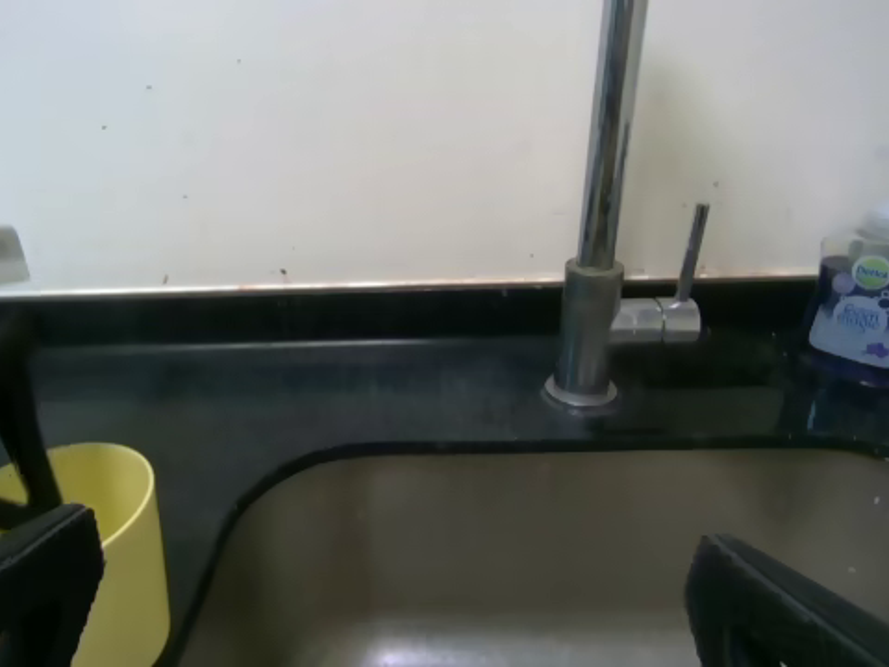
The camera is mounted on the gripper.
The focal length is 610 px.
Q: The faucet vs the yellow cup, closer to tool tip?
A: the yellow cup
